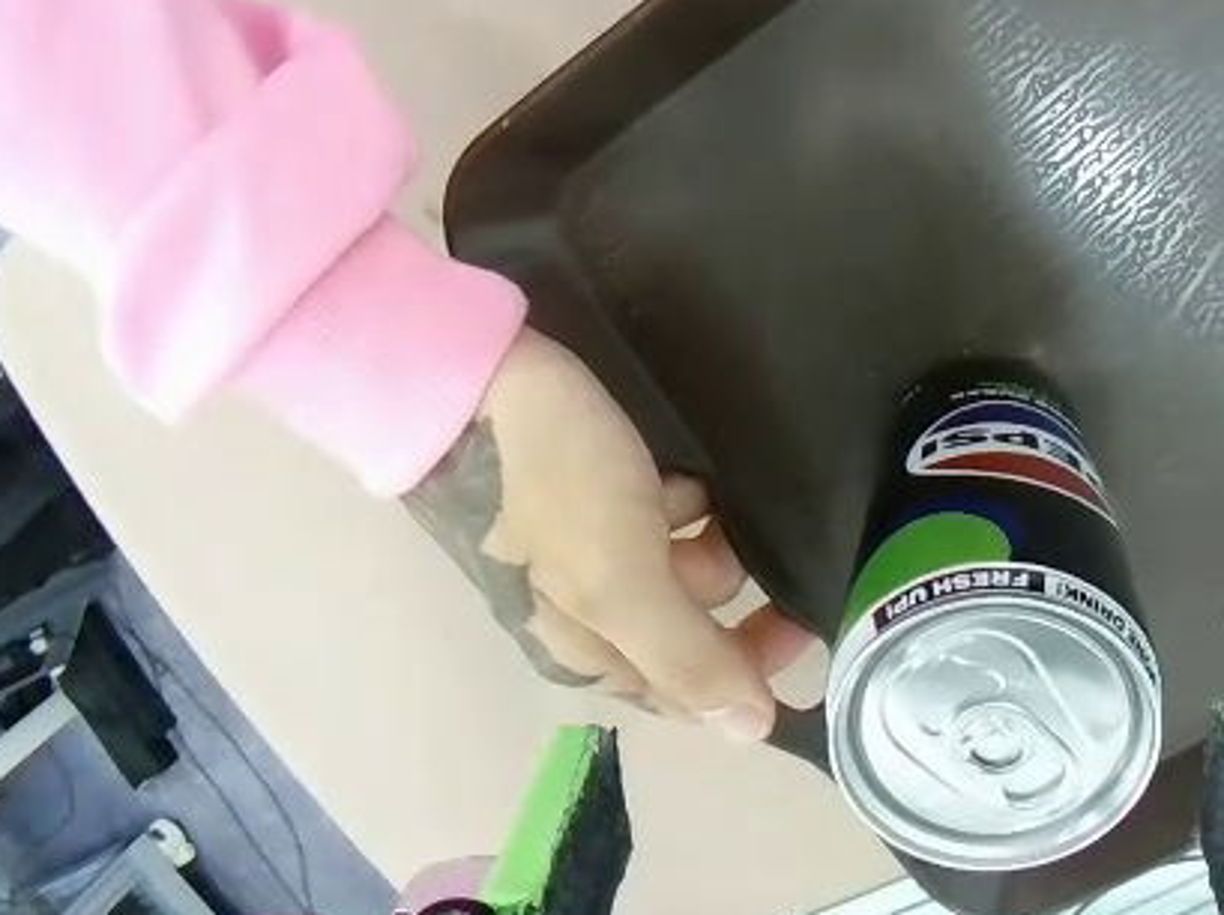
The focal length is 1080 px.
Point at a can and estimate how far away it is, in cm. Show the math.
Location: (998, 671)
Edges: (848, 615), (1138, 615)
Apparent size = 1138 - 848 = 290 px
True size ≈ 5.0 cm
Depth = focal length × true size / apparent size = 1080 × 5.0 / 290 = 18.6 cm
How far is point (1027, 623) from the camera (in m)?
0.169
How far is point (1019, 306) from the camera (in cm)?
28.8
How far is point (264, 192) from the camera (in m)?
0.216
